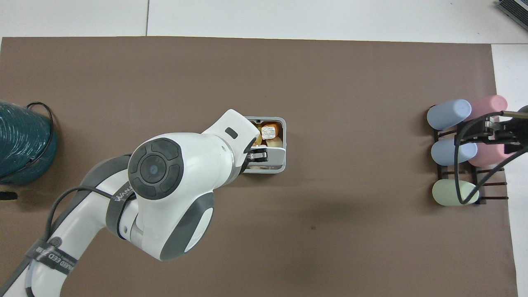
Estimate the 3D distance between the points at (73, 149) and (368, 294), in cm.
98.5
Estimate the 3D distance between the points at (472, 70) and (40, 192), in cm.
141.3
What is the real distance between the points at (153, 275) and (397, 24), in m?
1.105
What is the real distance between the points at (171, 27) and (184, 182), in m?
0.782
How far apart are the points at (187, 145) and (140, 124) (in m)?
0.625
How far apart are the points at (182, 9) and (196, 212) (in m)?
0.817
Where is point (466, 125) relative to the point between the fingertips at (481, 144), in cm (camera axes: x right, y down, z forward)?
-7.1, -3.1, -6.2
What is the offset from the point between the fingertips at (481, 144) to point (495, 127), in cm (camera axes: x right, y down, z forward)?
-5.2, -2.5, -9.5
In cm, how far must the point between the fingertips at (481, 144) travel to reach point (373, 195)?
37.2
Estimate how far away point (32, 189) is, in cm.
85.3
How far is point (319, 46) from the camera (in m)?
0.930
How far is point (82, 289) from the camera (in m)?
0.811
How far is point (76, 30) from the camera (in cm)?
93.3
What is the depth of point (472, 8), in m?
0.961
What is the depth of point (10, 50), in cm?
93.0
